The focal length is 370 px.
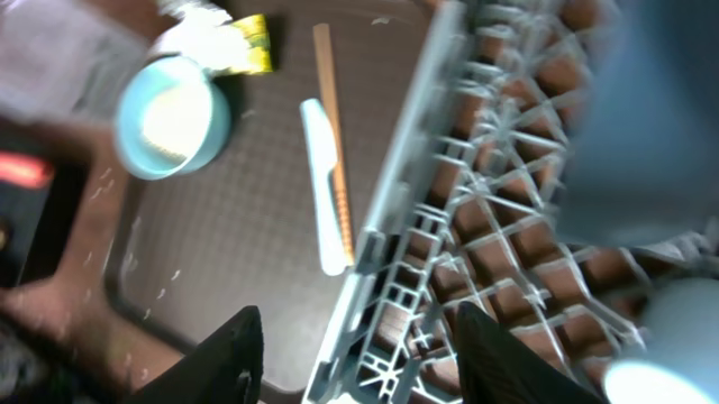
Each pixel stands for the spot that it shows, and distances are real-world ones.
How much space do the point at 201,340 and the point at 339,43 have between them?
34.4cm

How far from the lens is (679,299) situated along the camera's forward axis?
0.221m

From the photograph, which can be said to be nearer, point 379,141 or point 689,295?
point 689,295

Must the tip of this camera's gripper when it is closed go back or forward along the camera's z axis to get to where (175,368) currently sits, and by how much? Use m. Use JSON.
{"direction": "back", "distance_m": 0.030}

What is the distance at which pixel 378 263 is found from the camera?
0.889ft

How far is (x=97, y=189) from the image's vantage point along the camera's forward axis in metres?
0.453

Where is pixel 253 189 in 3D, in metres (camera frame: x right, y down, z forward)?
(-0.107, -0.012, 0.381)

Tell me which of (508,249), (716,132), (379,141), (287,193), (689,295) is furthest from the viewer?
(287,193)

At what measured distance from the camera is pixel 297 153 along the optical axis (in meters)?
0.368

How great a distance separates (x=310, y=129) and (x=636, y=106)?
11.81 inches

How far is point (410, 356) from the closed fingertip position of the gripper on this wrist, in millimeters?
243

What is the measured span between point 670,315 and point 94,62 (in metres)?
0.531

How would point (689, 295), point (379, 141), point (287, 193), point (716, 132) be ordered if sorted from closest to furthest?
point (716, 132)
point (689, 295)
point (379, 141)
point (287, 193)

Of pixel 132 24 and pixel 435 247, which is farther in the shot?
pixel 132 24

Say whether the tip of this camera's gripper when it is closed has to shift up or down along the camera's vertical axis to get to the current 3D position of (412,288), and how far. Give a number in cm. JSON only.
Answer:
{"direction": "down", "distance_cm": 4.2}

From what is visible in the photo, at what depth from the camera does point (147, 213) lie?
1.384 ft

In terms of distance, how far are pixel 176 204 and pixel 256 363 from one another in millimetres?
365

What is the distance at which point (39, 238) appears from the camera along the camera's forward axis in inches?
17.15

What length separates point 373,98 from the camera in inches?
13.59

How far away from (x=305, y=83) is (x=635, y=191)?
0.317 meters

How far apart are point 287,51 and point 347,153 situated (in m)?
0.129

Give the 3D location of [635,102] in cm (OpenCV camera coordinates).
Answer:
(6.8, -2.4, 8.8)

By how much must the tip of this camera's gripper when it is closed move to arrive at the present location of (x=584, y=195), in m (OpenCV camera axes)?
(0.070, -0.036, 0.015)

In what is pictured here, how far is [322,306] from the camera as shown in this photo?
0.352 m

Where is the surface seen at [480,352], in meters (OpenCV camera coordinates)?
(0.025, 0.031, 0.074)

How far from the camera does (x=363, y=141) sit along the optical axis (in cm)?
34.7

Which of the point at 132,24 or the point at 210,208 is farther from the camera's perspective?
the point at 132,24
